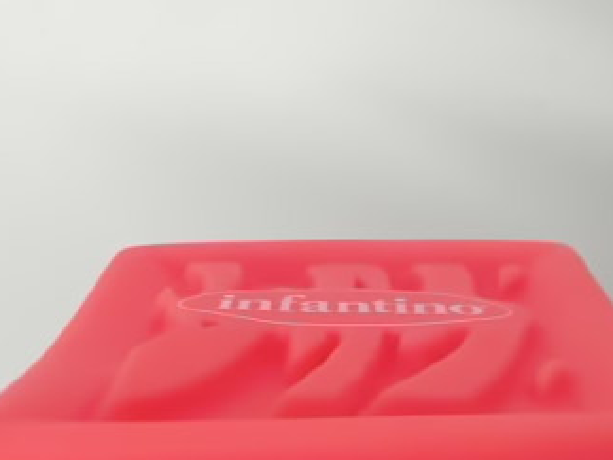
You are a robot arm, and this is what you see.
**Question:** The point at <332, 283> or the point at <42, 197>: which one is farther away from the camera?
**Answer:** The point at <42, 197>

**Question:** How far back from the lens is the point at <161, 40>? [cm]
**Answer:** 24.2 cm

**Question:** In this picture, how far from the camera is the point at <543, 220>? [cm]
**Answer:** 24.6 cm

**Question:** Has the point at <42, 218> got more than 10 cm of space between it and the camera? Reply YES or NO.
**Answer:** YES

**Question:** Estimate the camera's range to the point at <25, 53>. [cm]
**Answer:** 24.5 cm

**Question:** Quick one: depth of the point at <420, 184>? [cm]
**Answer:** 24.6 cm

